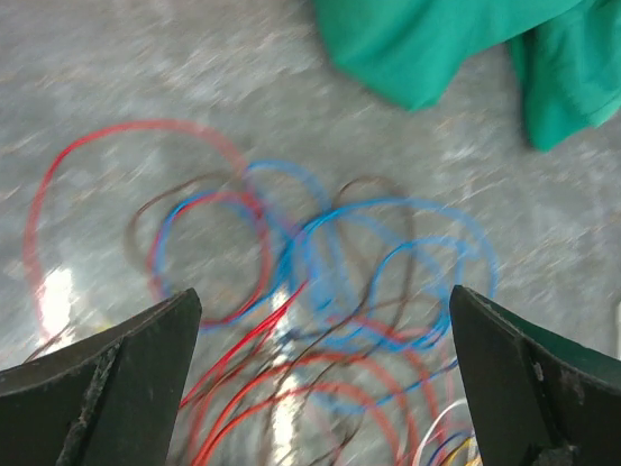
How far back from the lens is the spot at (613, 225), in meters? 0.367 meters from the camera.
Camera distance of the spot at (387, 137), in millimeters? Roughly 301 millimeters.
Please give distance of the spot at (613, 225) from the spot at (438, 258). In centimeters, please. Estimated: 18.1 centimeters.
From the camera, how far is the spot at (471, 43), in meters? 0.290 meters or so.
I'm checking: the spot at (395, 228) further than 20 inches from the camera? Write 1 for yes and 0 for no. 0
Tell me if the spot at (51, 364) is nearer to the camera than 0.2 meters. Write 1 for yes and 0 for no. 1
